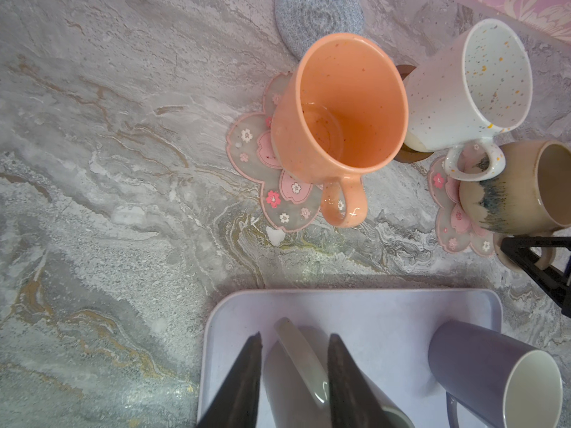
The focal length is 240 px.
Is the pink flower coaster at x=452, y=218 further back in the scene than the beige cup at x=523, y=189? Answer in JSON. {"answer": true}
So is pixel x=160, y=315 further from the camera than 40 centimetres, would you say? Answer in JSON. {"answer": false}
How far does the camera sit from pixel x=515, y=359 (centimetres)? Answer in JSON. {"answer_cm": 21.8}
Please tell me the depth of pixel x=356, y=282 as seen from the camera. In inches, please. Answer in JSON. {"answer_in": 10.6}
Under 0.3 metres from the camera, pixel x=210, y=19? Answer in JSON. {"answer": true}
